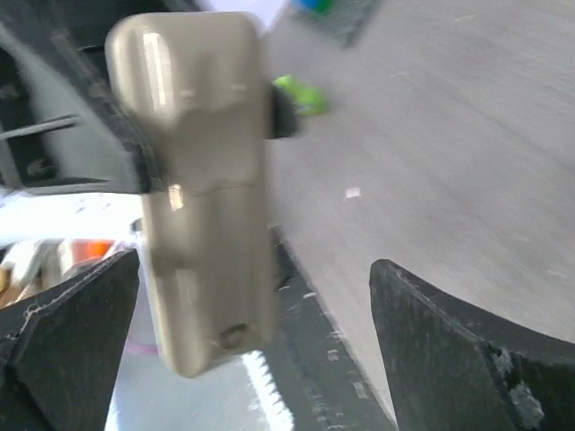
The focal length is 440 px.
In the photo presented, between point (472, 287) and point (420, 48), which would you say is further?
point (420, 48)

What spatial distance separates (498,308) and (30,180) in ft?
1.025

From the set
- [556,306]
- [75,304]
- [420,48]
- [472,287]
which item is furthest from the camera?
[420,48]

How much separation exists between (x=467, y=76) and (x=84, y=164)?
1.135ft

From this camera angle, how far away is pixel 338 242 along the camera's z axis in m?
0.450

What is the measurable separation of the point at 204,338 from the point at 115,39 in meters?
0.106

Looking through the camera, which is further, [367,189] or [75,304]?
[367,189]

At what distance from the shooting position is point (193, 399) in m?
0.568

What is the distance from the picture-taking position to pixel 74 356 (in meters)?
0.097

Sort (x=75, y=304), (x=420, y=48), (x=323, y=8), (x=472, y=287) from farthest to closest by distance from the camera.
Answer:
(x=323, y=8), (x=420, y=48), (x=472, y=287), (x=75, y=304)

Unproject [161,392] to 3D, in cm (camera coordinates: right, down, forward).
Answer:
(-18.8, 26.2, 63.1)

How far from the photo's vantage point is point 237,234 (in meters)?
0.155

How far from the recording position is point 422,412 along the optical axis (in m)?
0.103

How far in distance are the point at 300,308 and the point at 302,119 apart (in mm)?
230

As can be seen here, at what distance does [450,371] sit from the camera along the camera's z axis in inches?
3.50

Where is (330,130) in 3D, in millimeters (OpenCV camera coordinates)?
(47, -97, 498)

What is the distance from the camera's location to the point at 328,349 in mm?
428

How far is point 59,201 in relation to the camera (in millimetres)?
453

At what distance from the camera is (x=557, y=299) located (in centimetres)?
30.0

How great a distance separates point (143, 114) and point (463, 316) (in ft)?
0.340

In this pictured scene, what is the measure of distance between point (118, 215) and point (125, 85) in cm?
35.3

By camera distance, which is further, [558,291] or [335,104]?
[335,104]

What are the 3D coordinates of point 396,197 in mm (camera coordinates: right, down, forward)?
(101, -17, 412)
